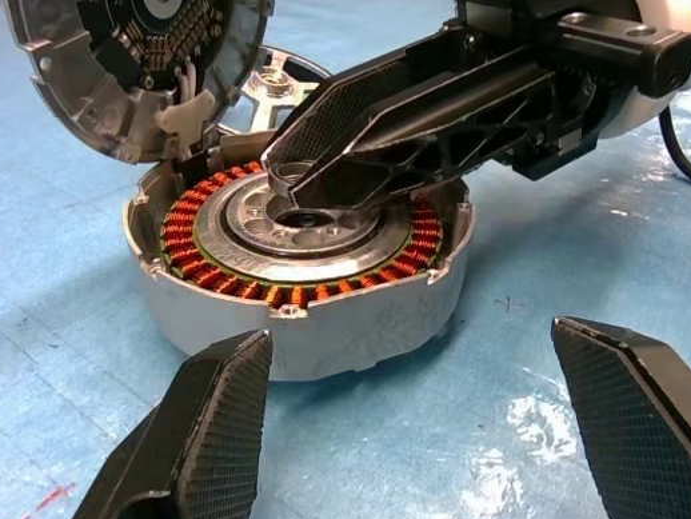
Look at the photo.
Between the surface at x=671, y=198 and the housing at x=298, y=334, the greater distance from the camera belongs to the surface at x=671, y=198.
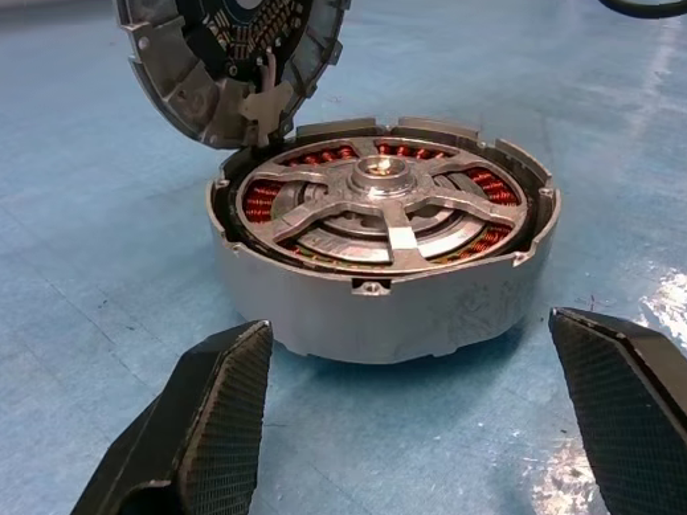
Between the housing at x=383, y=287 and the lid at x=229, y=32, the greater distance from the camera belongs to the lid.
